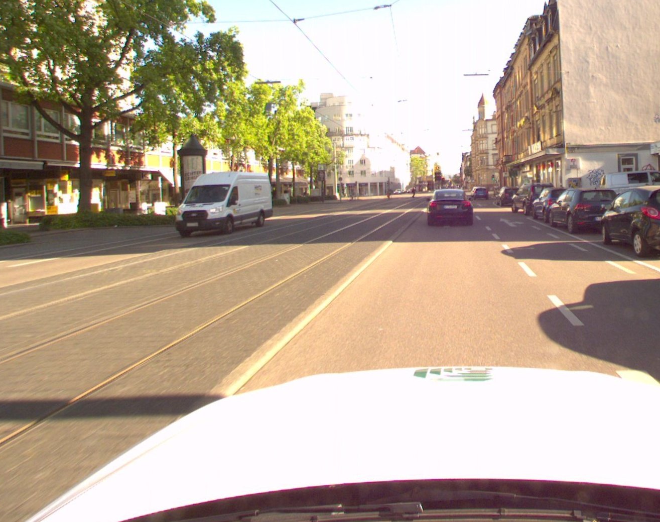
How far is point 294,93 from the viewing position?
57.6 meters

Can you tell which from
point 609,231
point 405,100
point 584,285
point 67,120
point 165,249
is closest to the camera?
point 584,285

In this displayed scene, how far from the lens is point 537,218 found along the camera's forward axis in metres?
20.8

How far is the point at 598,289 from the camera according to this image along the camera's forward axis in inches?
274

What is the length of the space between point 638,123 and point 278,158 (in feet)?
141

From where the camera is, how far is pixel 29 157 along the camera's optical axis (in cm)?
3286

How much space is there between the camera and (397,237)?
49.5 ft

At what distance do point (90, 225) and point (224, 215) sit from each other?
10927 millimetres

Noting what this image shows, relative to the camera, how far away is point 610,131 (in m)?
29.8

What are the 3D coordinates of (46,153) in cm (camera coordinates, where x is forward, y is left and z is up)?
(3403, 1665, 677)

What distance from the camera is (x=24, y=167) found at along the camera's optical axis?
3285 cm

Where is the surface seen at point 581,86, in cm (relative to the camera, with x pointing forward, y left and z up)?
(2981, -1746, 1183)

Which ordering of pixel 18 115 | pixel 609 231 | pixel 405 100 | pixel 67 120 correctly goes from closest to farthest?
pixel 609 231 → pixel 405 100 → pixel 18 115 → pixel 67 120

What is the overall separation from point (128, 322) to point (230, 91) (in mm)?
45414

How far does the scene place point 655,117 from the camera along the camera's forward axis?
94.8 ft

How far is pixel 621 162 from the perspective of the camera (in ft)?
98.1

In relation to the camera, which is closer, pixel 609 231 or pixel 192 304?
pixel 192 304

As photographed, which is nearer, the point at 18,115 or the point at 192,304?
the point at 192,304

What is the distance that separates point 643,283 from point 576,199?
7.39m

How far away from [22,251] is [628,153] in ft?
108

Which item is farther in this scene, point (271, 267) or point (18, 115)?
point (18, 115)

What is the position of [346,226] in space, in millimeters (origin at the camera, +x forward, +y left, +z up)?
(20478, -815, 1419)

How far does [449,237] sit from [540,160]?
2943 cm
